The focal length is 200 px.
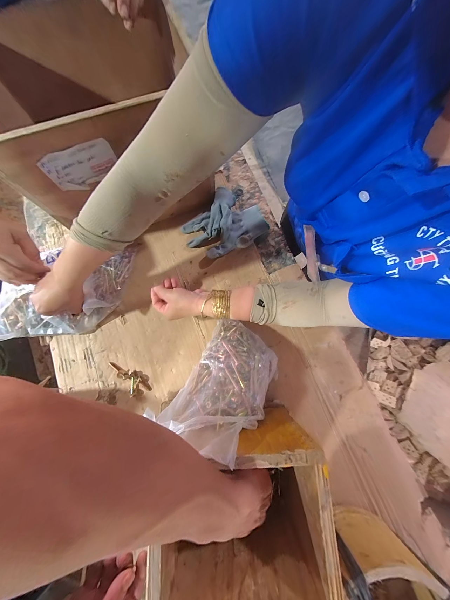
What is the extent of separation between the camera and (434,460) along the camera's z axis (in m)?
1.007

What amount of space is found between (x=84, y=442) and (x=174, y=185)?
25.6cm

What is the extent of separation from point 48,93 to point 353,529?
37.32 inches

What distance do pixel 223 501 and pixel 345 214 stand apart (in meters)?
0.321

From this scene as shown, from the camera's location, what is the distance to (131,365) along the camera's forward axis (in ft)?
1.387

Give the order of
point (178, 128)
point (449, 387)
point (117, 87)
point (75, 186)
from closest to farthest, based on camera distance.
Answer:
point (178, 128)
point (75, 186)
point (117, 87)
point (449, 387)

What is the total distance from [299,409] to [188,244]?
431 mm

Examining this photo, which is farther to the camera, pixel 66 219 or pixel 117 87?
pixel 117 87

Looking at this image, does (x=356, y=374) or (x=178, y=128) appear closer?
(x=178, y=128)

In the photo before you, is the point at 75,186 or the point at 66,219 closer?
the point at 75,186

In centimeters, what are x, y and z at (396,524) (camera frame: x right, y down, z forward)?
(32.5, 42.6, 37.6)

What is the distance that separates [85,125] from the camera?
0.263m

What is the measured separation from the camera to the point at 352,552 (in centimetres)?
29.3

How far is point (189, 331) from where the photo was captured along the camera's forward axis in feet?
1.439

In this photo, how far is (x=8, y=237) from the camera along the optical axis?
315 millimetres

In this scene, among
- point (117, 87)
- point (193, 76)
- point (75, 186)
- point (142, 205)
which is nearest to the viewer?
point (193, 76)

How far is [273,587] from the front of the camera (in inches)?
9.71

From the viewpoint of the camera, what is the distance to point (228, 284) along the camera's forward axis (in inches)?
18.22

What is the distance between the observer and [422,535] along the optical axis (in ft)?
1.219

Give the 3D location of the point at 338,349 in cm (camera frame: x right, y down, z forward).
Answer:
(24.8, 10.9, 43.6)

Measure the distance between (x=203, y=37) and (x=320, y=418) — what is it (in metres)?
0.556

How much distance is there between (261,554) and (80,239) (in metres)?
0.515

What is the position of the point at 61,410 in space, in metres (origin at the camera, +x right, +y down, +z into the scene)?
(-0.095, 0.064, 0.115)
